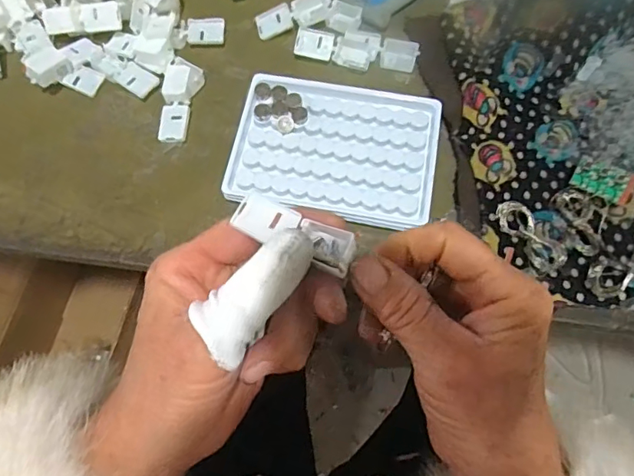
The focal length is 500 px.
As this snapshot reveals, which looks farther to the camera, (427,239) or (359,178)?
(359,178)

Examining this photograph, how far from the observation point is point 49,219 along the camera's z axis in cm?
33.2

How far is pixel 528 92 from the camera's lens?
35.8 cm

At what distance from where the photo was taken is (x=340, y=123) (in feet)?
1.11

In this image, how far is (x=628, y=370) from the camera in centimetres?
97.3

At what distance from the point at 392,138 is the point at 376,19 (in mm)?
113

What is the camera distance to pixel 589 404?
96.0 centimetres

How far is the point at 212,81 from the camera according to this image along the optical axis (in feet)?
1.22

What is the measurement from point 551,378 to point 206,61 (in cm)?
92.1

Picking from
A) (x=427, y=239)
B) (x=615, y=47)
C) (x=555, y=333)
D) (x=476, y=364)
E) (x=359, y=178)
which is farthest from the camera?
(x=555, y=333)

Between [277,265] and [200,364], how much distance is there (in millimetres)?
49

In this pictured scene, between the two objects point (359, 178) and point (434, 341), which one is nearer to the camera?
point (434, 341)

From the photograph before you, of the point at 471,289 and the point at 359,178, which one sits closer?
the point at 471,289

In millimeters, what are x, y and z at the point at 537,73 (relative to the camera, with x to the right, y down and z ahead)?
(155, -116, 354)

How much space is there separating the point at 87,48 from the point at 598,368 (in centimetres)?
101.6

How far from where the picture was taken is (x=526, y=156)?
13.35 inches

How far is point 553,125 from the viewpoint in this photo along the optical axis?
1.136 ft

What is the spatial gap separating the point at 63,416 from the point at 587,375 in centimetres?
100.7

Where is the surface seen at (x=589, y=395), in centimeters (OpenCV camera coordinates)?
(52.1, 30.1, 96.7)

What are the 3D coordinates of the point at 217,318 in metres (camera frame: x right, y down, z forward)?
(-0.040, 0.032, 0.202)

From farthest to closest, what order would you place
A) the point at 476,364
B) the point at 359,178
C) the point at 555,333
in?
the point at 555,333 > the point at 359,178 > the point at 476,364

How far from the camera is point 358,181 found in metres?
0.32

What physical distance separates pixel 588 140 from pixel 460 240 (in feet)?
0.61
